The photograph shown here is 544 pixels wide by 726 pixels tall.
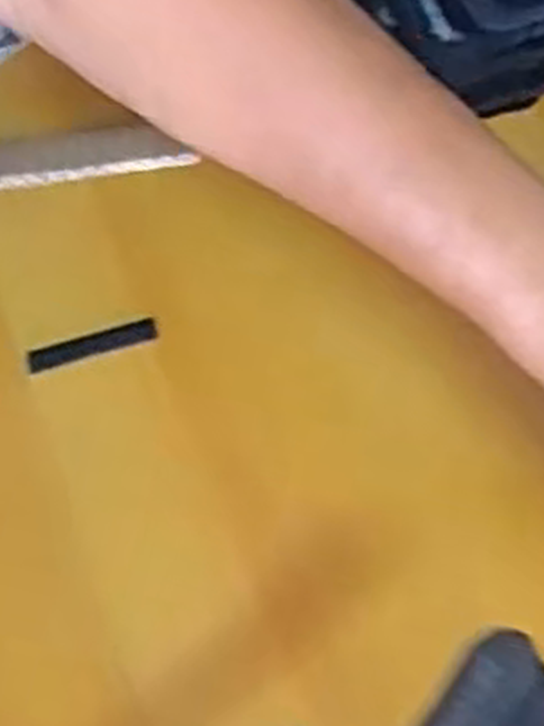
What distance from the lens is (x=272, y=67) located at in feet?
1.062

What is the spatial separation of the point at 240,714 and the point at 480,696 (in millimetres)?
105

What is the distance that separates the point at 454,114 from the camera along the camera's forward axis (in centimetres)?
35.0

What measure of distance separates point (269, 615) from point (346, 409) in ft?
0.243

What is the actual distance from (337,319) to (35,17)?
168 millimetres

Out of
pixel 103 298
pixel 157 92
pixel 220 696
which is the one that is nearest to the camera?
pixel 157 92

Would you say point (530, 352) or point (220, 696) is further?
point (220, 696)

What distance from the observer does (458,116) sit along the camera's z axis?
35.1 cm

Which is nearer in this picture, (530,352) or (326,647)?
(530,352)

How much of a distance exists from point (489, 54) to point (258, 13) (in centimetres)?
14.8

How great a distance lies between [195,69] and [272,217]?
0.138 metres

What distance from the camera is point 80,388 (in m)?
0.428

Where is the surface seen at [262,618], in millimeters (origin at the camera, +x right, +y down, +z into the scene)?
(-4, 79, 406)

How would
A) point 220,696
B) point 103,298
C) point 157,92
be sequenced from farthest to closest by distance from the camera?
point 103,298
point 220,696
point 157,92

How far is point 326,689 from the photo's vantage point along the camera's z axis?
1.302 feet

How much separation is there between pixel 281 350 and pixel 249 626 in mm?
93

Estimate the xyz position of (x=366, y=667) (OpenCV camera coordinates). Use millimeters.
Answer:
(28, 91, 401)

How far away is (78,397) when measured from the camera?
42.7cm

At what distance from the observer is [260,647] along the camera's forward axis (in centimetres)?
40.2

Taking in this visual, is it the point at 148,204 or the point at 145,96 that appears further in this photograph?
the point at 148,204

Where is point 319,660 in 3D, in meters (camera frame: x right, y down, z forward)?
(0.014, 0.090, 0.401)

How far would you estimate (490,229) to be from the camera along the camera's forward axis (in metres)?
0.349

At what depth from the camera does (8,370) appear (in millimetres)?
427
